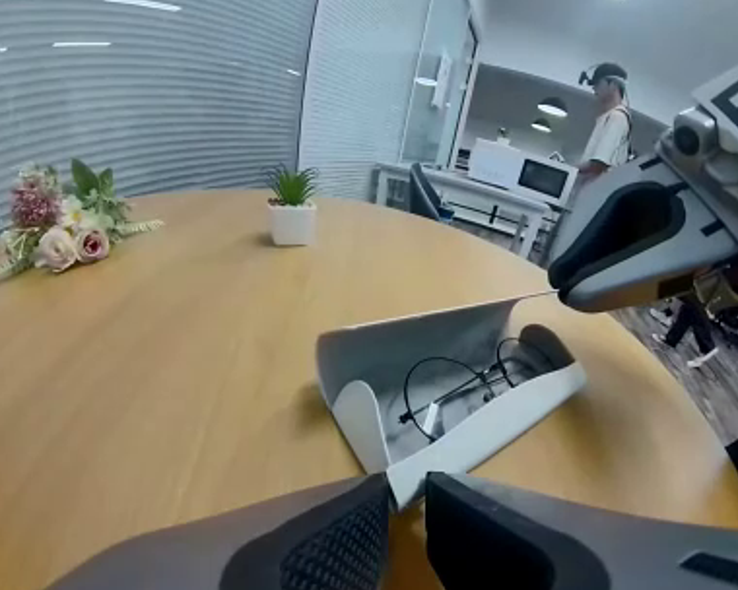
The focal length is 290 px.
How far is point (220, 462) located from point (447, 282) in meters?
0.268

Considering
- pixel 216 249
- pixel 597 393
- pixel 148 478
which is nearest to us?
pixel 148 478

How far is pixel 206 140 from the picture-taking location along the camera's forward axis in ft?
2.445

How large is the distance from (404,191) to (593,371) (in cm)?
170.8

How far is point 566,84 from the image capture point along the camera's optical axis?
112.67 inches

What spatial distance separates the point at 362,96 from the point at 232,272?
4.748ft

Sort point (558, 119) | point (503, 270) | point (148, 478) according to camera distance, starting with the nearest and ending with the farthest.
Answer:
point (148, 478) → point (503, 270) → point (558, 119)

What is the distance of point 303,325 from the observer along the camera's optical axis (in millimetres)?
209

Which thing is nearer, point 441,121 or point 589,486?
point 589,486

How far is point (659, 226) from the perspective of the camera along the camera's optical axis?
14.1cm

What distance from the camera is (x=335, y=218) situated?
19.14 inches

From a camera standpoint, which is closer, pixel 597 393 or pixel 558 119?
pixel 597 393

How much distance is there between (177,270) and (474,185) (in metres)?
1.594

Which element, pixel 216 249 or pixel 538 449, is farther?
pixel 216 249

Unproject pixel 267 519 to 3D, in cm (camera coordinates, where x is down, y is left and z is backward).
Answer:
(6.0, 3.0, -6.6)

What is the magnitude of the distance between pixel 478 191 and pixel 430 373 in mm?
1611

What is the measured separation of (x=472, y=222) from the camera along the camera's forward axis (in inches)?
148.04

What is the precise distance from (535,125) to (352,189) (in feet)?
13.032

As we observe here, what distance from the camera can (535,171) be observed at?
1568mm

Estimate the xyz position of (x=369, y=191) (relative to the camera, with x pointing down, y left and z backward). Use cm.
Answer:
(-63.4, 0.1, -177.4)

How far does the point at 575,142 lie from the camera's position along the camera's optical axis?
3708 millimetres

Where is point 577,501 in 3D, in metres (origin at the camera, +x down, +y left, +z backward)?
(0.101, -0.102, -0.101)

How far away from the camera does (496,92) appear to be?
12.570 feet
